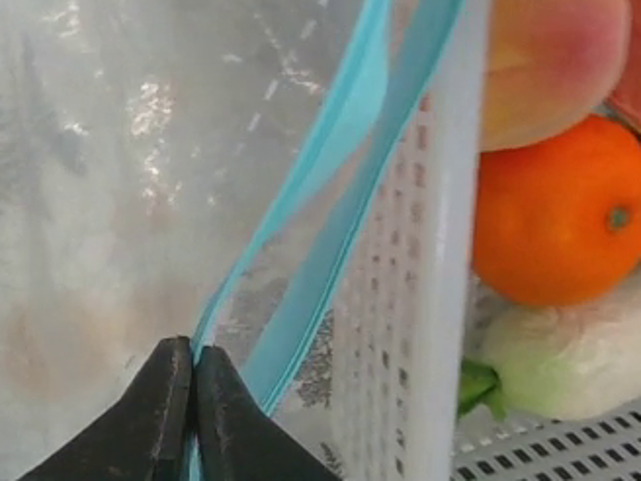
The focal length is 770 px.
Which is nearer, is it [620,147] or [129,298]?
[129,298]

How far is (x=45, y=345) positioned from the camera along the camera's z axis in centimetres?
25.1

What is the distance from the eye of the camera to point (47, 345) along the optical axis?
251mm

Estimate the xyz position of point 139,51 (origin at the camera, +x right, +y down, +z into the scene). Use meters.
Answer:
(-0.059, -0.061, 0.245)

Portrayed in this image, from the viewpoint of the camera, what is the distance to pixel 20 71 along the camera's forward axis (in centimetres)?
22.6

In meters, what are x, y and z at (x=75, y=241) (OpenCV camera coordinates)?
(-0.082, 0.000, 0.248)

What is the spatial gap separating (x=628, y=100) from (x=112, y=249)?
19.4cm

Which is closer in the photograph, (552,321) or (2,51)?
(2,51)

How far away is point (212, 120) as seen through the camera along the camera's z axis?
265mm

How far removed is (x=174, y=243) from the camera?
0.880ft

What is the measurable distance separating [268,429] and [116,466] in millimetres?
23

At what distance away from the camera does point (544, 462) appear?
34.4 cm

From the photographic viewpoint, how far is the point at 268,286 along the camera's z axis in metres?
0.29

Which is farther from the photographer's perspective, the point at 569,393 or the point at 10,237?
the point at 569,393

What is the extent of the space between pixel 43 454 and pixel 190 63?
146 mm

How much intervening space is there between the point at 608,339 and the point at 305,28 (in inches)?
6.71

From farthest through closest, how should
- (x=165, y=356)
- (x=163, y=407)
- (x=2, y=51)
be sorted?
(x=2, y=51) > (x=165, y=356) > (x=163, y=407)

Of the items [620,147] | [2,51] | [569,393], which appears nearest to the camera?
[2,51]

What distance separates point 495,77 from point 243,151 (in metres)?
0.09

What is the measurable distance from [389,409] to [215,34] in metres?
0.14

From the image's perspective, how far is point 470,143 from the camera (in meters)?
0.19

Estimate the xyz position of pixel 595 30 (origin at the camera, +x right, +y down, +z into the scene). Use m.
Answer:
(0.078, -0.060, 0.237)

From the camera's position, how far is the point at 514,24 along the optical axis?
23.3cm
